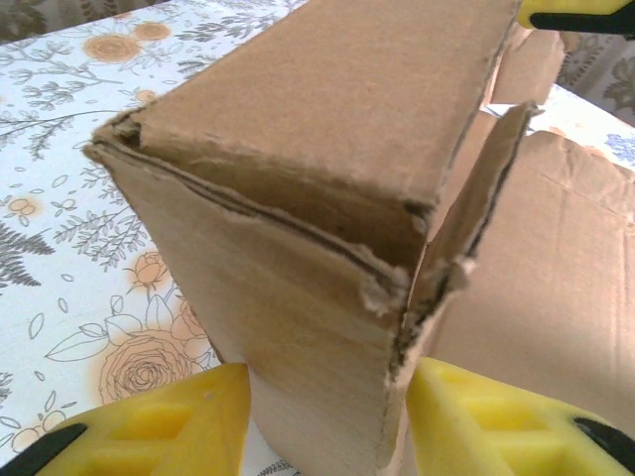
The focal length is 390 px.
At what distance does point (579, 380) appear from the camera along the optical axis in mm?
202

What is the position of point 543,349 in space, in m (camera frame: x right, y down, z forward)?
(0.121, 0.060, 0.209)

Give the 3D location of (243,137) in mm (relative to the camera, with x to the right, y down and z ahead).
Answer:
(-11, -14, 53)

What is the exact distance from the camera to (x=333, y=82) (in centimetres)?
6.2

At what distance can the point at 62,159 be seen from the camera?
23.7cm

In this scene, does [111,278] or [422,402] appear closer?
[422,402]

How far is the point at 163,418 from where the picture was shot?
0.07 m

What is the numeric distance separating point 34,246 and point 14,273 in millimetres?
17

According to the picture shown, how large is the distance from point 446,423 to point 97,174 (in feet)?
0.80

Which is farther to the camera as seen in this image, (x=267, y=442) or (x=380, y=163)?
(x=267, y=442)

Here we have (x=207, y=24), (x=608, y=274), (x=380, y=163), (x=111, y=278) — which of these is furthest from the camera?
(x=207, y=24)

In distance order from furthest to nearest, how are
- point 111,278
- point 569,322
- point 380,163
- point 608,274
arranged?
point 608,274, point 569,322, point 111,278, point 380,163

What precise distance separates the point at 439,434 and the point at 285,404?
0.05 m

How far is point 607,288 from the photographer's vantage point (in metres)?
0.24

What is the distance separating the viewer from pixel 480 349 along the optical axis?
20.3cm

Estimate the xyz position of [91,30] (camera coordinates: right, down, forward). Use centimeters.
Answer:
(-19.0, -17.3, 31.7)

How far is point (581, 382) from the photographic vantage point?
20.1 cm

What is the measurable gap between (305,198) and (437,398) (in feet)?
0.15

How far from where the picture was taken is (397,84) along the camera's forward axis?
0.200 ft

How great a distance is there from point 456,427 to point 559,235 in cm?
24.3

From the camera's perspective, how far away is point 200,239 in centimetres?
6.4

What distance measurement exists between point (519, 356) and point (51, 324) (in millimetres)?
235
